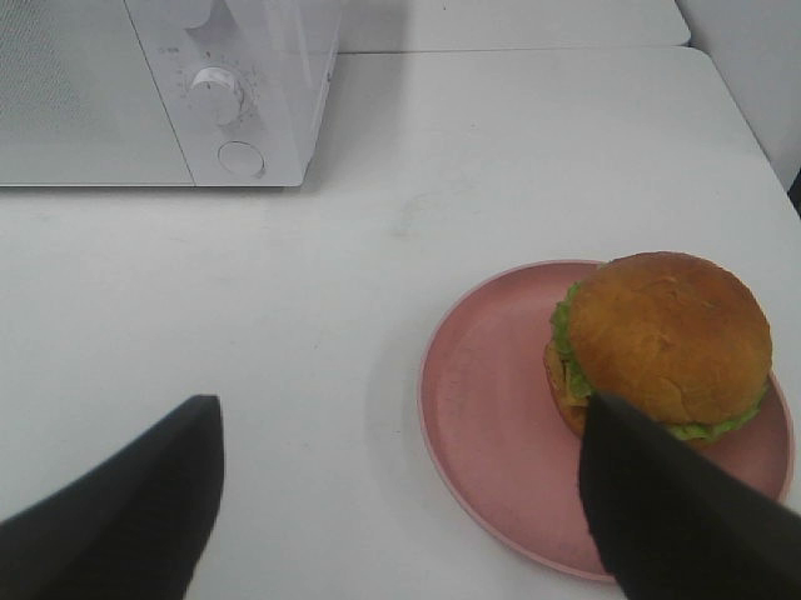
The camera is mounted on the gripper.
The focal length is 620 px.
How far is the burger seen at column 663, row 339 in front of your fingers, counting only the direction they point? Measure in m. Around 0.172 m.
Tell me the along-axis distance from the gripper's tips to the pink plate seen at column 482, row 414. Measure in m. Around 0.229 m.
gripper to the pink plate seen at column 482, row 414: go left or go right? Right.
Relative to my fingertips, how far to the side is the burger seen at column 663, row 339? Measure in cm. 13.2 cm right.
